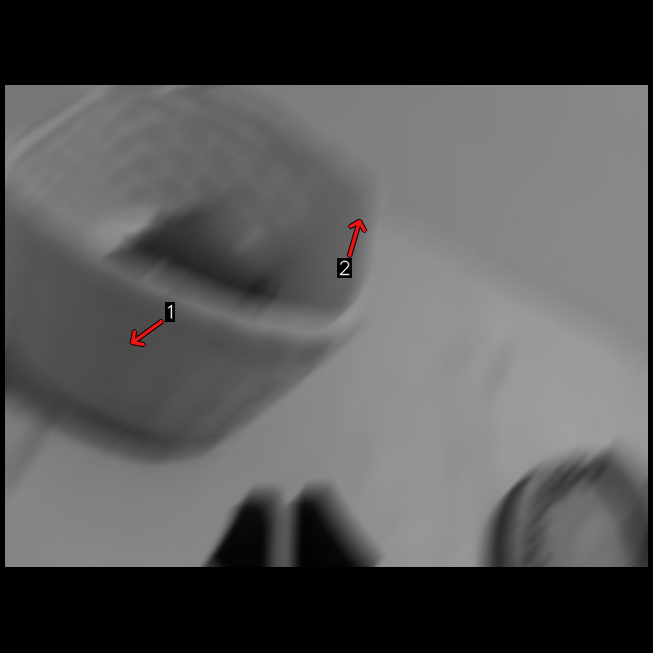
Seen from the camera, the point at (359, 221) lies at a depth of 0.400 m.
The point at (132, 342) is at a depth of 0.282 m.
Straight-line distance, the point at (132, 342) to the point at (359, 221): 0.168 m.
